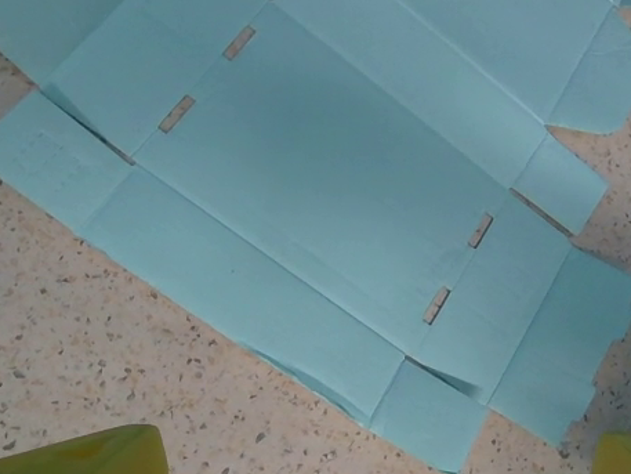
Query: lateral offset of the sheet at (330, 163) from the gripper fingers?
Result: That's 0.9 in to the left.
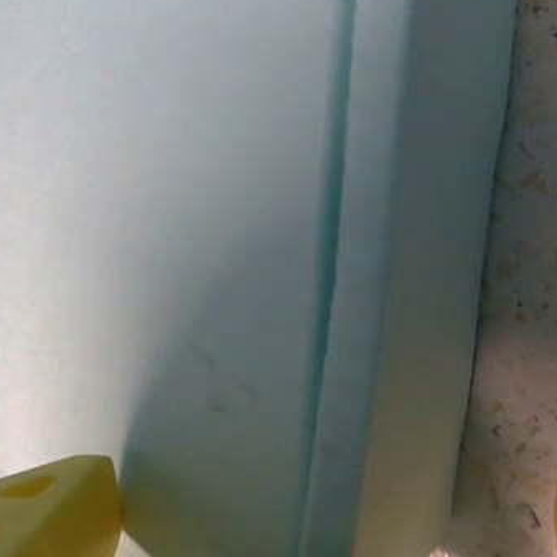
Query: lateral offset of the box at (94, 142) from the gripper fingers?
Result: That's 1.4 in to the left.
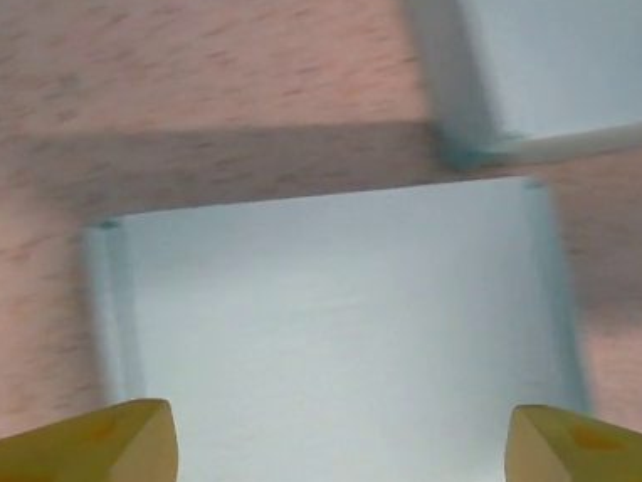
Query: lateral offset of the closed box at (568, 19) from the gripper fingers?
Result: That's 3.5 in to the right.
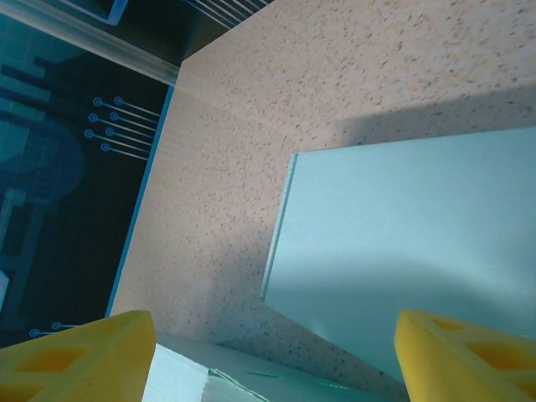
Query: lateral offset of the paper box at (409, 243) from the gripper fingers?
Result: That's 2.3 in to the right.
